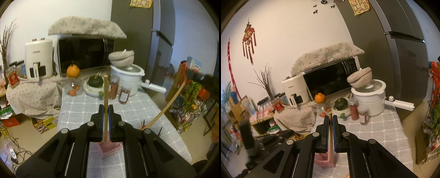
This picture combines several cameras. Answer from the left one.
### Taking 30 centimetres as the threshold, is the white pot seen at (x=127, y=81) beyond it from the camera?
yes

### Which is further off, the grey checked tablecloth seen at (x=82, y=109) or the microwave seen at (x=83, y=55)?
the microwave

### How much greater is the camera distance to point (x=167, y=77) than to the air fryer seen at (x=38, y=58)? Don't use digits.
one hundred sixty-four centimetres

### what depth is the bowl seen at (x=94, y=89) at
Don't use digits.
fifty centimetres

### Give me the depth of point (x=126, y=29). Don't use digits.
sixty-eight centimetres

